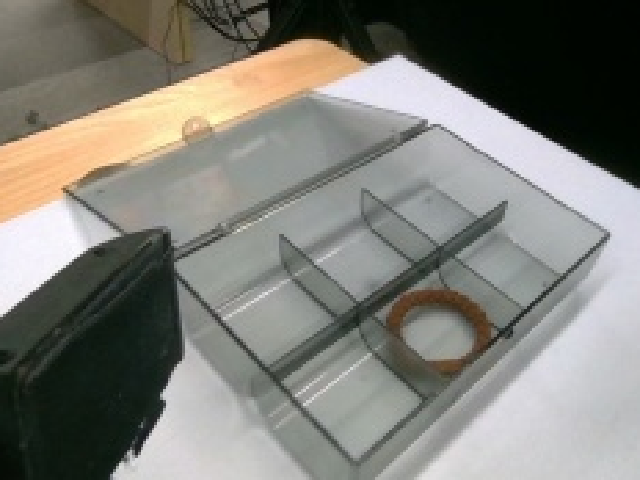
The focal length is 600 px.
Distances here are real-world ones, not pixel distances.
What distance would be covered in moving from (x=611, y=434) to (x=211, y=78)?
38.4 centimetres

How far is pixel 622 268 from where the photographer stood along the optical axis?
1.089 ft

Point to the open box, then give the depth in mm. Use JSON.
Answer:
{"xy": [406, 299], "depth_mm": 299}

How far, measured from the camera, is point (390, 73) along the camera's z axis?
0.47m

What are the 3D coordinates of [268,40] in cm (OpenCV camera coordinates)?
(-11.4, -46.2, 137.4)

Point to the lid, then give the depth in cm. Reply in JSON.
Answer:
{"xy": [244, 169], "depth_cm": 33.5}

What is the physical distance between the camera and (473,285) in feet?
0.96

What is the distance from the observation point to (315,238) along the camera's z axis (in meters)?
0.33

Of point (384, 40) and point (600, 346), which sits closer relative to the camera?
point (600, 346)

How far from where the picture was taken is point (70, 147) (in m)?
0.41

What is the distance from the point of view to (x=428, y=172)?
0.37 metres

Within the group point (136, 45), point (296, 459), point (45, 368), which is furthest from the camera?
point (136, 45)

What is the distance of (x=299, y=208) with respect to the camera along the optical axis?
311 mm

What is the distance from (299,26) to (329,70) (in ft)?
3.01

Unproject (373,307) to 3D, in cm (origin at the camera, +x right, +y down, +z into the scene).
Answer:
(2.7, 3.2, 28.9)

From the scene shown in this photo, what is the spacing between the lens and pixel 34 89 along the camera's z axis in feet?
4.87

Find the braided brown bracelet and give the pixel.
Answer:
[440,329]

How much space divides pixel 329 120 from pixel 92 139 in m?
0.17

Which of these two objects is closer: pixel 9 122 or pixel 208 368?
pixel 208 368

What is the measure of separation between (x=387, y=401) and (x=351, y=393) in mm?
17
